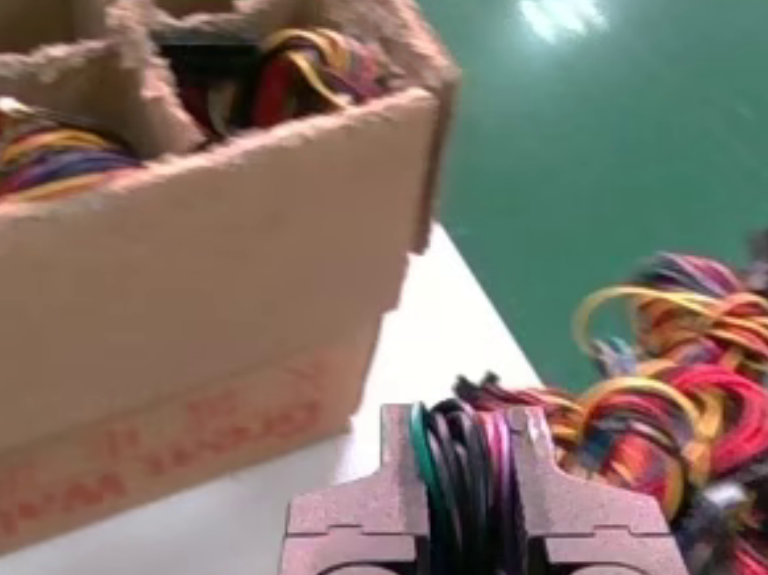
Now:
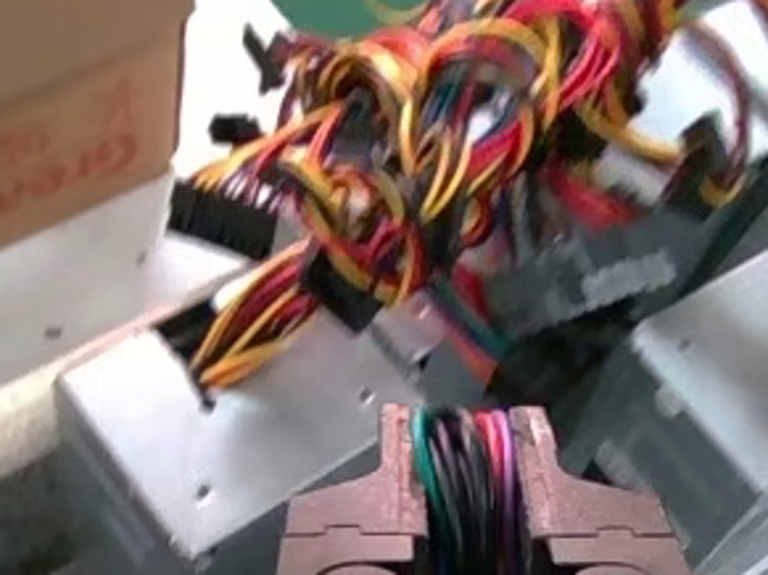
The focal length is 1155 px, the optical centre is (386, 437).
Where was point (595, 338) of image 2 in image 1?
out of view
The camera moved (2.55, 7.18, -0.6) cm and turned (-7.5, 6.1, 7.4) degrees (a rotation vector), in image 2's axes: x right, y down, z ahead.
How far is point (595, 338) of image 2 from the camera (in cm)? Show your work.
Match in image 1: out of view, so can't triangulate
Depth by eye: about 33.6 cm
